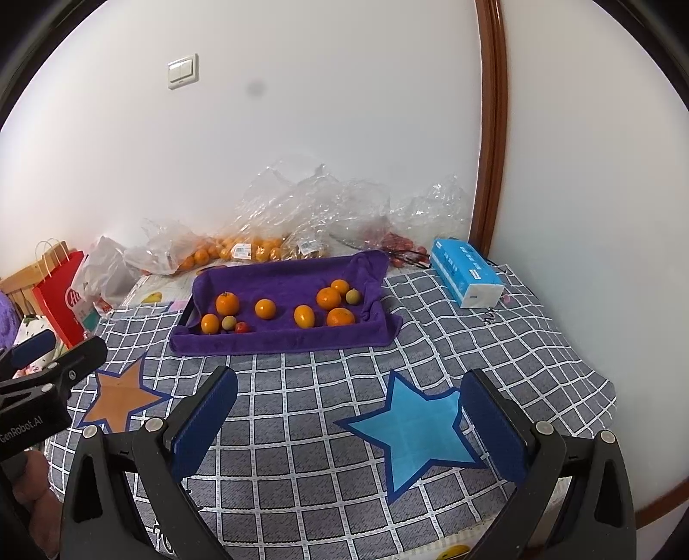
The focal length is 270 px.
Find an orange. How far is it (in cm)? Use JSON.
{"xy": [338, 315], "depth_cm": 39.2}
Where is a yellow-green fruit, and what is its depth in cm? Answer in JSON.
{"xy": [352, 296], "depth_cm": 44.7}
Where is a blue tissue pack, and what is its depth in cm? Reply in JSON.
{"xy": [472, 281], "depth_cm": 41.3}
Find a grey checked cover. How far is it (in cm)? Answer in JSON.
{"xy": [285, 485], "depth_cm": 21.5}
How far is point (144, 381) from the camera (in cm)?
30.3
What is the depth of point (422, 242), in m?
0.62
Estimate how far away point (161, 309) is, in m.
0.45
